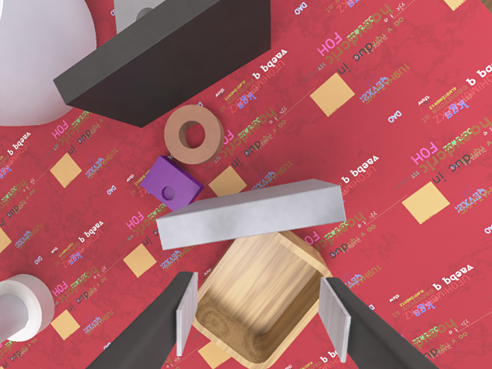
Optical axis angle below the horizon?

82 degrees

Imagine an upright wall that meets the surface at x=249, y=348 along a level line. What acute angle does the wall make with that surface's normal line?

90 degrees

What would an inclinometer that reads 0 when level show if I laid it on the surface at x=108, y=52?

0 degrees

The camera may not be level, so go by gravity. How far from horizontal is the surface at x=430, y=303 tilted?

0 degrees

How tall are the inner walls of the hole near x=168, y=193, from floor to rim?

0.7cm

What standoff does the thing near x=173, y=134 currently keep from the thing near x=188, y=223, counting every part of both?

4.4cm

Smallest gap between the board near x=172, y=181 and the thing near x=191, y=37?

4.6cm

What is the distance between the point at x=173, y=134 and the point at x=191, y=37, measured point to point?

10.5cm

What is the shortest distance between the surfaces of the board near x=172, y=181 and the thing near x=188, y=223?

0.4cm

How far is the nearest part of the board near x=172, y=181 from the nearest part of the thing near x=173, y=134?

1.0cm

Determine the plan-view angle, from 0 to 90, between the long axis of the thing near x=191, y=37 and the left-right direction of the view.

28 degrees

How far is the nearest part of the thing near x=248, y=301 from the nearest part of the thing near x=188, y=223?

0.5cm

